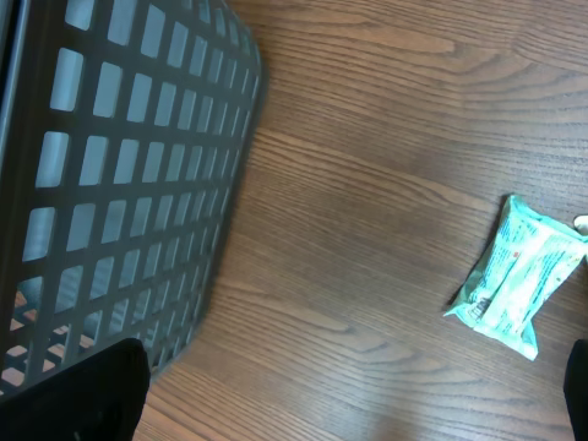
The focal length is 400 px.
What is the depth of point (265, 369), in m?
0.433
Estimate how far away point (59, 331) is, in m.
0.220
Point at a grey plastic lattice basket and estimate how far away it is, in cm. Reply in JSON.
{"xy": [131, 77], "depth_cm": 20.6}
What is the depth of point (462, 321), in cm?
37.5
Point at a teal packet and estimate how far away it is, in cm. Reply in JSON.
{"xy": [532, 257], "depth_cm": 34.1}
